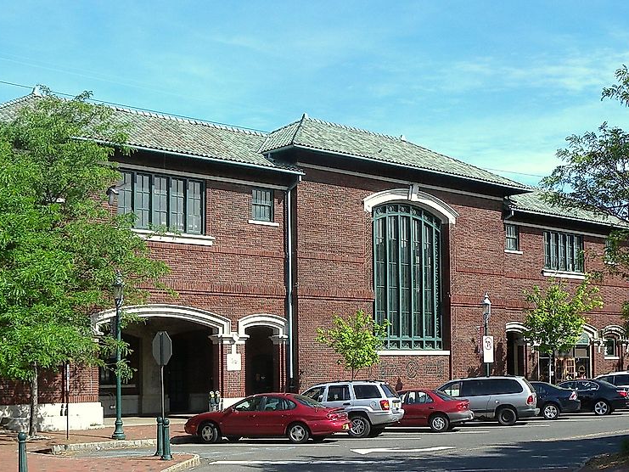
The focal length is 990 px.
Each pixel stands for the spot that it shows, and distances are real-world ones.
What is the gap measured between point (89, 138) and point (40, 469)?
10.3m

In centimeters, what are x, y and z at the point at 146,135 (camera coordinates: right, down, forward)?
(-548, -328, 3218)

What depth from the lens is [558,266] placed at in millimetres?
45443

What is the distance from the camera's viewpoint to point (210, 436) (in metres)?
25.9

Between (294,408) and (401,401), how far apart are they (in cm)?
449

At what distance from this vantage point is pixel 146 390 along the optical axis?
36.2 metres

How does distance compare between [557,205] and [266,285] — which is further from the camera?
[266,285]

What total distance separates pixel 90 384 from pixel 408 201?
14742 millimetres

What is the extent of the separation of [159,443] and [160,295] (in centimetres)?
1052

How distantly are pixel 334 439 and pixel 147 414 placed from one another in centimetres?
1104

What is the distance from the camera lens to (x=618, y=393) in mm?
35194

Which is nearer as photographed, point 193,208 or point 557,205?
point 557,205

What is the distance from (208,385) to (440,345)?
943cm

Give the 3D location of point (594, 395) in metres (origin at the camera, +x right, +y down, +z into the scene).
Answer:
(10.09, 5.73, 35.48)

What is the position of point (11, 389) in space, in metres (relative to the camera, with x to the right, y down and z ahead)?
(-8.56, 4.33, 27.90)

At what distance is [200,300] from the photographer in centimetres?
3221

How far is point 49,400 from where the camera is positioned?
28.6 m

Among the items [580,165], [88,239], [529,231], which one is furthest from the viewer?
[529,231]

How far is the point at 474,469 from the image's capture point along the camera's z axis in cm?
1816

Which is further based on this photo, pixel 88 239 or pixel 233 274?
pixel 233 274

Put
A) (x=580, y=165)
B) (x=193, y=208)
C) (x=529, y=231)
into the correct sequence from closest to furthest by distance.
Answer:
(x=580, y=165), (x=193, y=208), (x=529, y=231)

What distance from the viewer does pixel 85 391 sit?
96.4 feet

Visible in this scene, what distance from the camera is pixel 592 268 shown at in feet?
156
